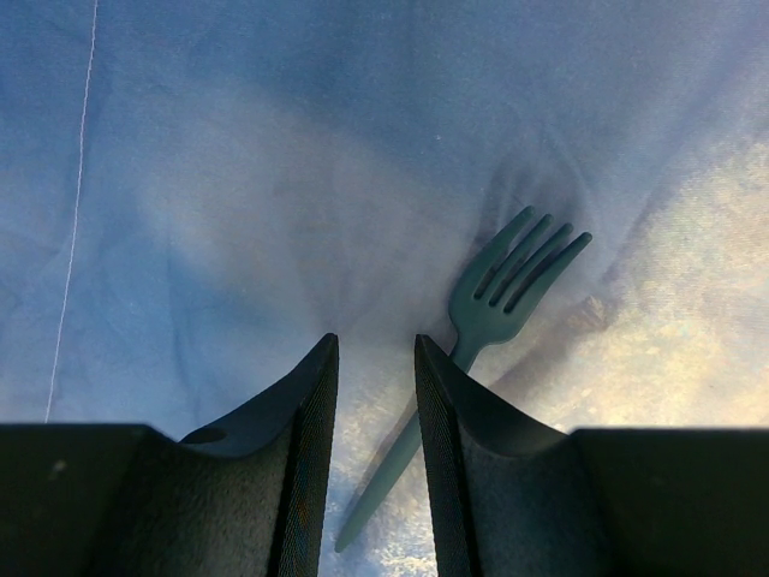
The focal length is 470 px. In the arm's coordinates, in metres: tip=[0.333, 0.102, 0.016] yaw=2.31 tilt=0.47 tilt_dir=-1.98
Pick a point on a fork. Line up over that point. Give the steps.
Fork: pixel (502, 285)
Where the gripper would land: (376, 346)
Error right in the picture ≈ 0.036 m
Error up in the picture ≈ 0.026 m
Picture right, in the arm's axes = (cos(yaw), sin(yaw)) = (cos(2.31), sin(2.31)) = (-0.674, 0.739)
Picture up, in the arm's axes = (-sin(yaw), cos(yaw)) = (-0.739, -0.674)
Move = error right × picture right + error up × picture up = 0.036 × (-0.674, 0.739) + 0.026 × (-0.739, -0.674) = (-0.043, 0.009) m
Target = tip + move = (0.333, 0.102) + (-0.043, 0.009) = (0.290, 0.111) m
Length of the move = √((-0.043)² + 0.009²) = 0.044 m
Already lined up (within 0.02 m)? 0.044 ≥ 0.02, so no
